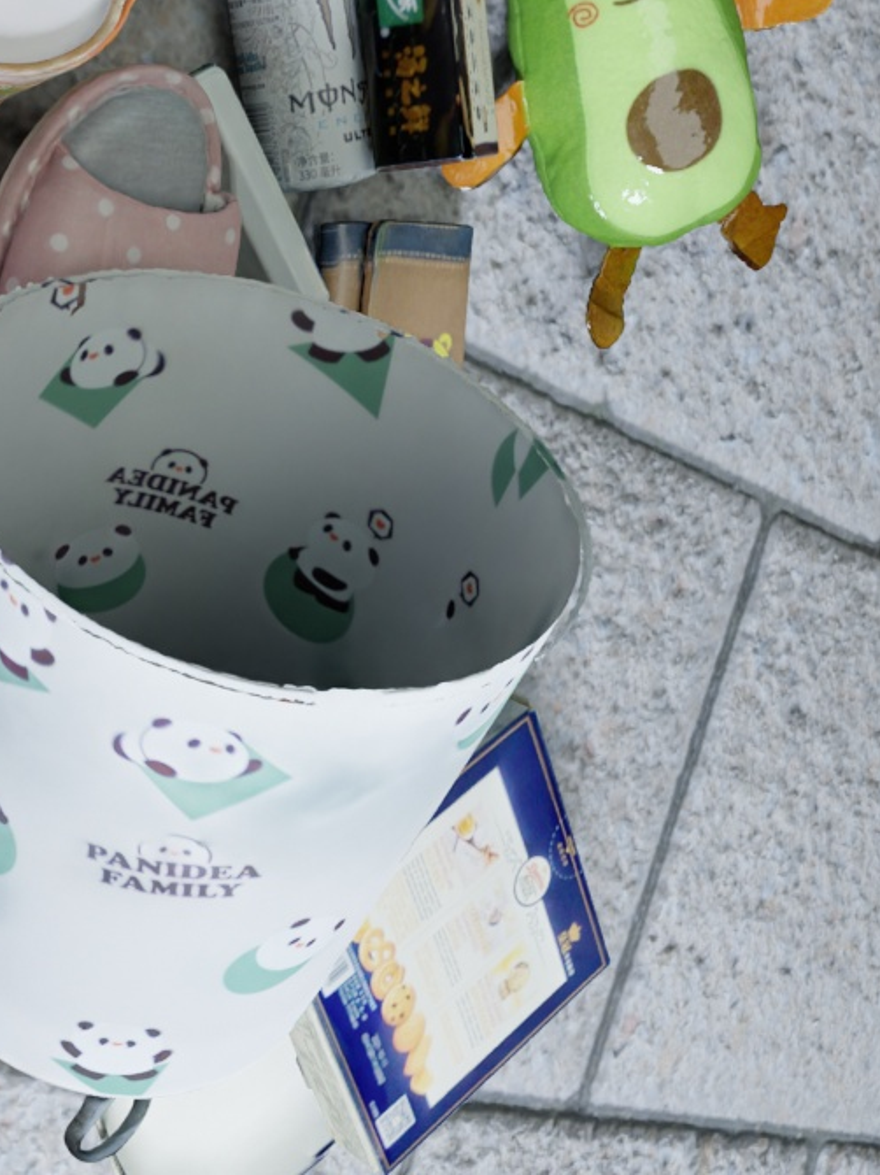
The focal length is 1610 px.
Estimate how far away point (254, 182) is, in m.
0.718
